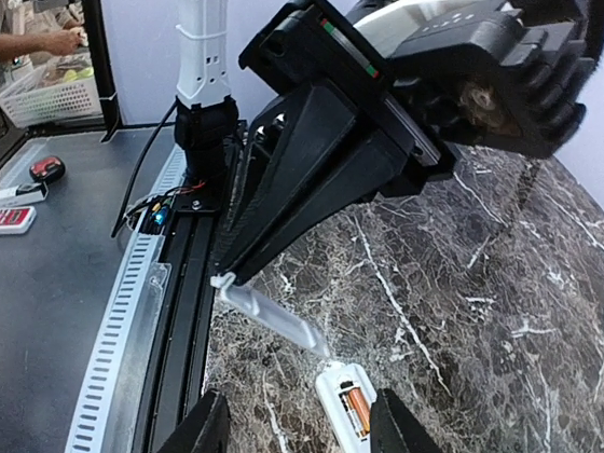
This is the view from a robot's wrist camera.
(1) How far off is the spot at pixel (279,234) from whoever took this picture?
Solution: It's 13 centimetres away.
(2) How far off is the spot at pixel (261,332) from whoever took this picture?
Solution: It's 38 centimetres away.
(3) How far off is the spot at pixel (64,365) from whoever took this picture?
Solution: It's 32 centimetres away.
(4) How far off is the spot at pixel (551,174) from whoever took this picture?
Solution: It's 65 centimetres away.
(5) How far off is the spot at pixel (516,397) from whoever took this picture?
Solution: It's 31 centimetres away.
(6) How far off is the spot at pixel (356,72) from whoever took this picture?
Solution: It's 12 centimetres away.
